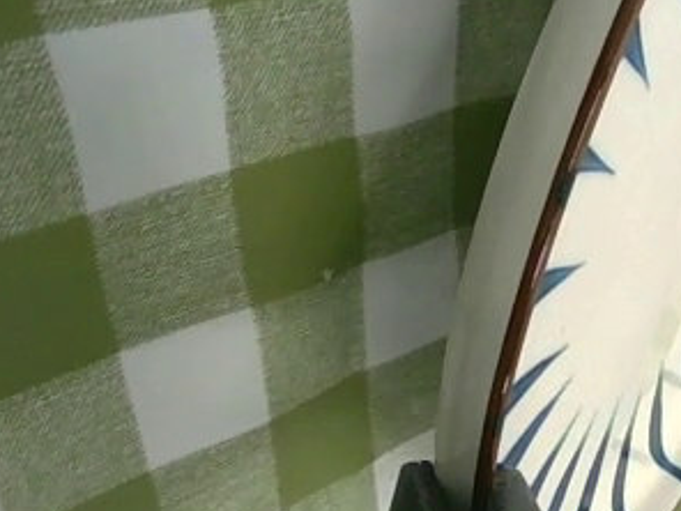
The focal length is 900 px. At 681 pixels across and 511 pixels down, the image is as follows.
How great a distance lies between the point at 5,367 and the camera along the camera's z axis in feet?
0.449

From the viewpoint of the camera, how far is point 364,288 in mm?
174

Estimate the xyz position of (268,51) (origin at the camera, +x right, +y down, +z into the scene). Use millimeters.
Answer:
(-10, -30, 144)

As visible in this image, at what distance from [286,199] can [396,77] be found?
0.029m

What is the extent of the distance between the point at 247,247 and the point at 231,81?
27mm

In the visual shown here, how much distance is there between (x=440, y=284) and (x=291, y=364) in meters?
0.037

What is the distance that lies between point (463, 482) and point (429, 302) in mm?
61

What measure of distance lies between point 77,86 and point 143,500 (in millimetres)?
72

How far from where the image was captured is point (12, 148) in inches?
5.00

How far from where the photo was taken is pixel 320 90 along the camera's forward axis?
5.98 inches

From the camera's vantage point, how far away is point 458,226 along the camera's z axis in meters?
0.182

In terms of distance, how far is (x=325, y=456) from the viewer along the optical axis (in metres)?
0.184

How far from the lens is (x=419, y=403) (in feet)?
0.640

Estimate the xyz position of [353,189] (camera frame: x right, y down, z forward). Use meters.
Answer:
(0.003, -0.011, 0.163)

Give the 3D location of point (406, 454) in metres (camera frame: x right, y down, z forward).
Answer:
(0.015, 0.045, 0.199)

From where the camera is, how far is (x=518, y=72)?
176mm

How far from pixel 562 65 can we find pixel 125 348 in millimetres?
79

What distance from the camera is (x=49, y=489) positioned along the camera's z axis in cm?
14.8
